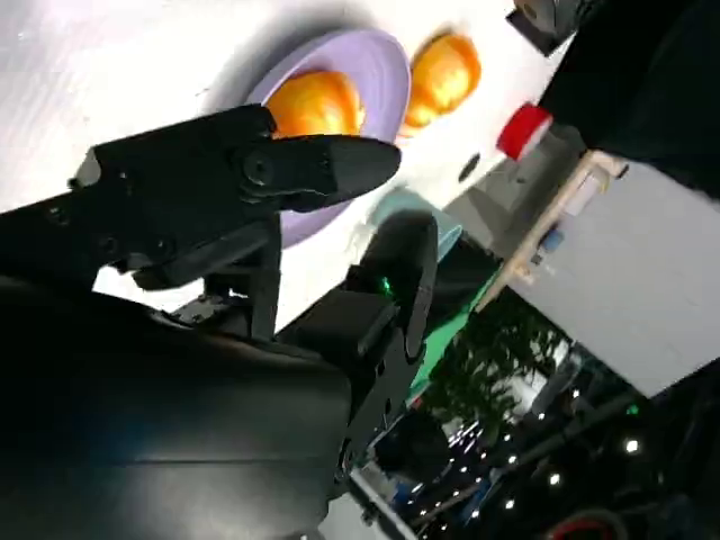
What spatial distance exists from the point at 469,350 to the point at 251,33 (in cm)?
421.9

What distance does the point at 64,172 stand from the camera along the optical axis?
221 mm

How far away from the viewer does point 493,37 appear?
0.484 metres

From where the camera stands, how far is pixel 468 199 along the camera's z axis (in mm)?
2148

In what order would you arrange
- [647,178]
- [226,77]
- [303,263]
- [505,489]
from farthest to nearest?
[505,489] → [647,178] → [303,263] → [226,77]

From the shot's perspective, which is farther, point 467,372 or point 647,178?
point 467,372

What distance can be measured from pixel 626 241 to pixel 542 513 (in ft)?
13.694

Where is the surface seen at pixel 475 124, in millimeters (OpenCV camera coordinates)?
(163, -215, 627)

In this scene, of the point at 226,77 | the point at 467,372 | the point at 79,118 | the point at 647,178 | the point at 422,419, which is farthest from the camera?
the point at 467,372

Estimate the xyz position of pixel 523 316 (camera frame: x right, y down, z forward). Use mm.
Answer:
(1521, 396, 4111)

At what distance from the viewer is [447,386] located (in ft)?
13.911

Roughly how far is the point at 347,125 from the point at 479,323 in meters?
4.126

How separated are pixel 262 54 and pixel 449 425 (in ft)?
14.925

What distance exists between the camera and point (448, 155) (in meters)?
0.631

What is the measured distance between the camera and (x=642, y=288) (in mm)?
2123

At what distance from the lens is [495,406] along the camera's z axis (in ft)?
14.393

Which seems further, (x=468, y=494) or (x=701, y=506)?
(x=468, y=494)

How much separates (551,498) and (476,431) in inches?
51.63

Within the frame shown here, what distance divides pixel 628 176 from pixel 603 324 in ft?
3.009

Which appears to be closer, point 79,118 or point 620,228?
point 79,118

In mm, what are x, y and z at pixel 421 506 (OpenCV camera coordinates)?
(799, 3073, 5778)

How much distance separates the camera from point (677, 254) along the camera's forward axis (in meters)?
1.921

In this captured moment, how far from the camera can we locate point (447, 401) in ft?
13.921
